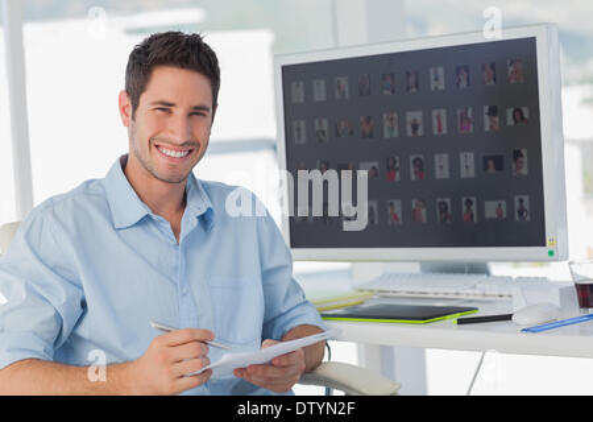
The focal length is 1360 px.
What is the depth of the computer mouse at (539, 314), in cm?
201.9
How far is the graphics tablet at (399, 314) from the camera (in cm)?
213.1
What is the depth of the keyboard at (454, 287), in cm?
227.4
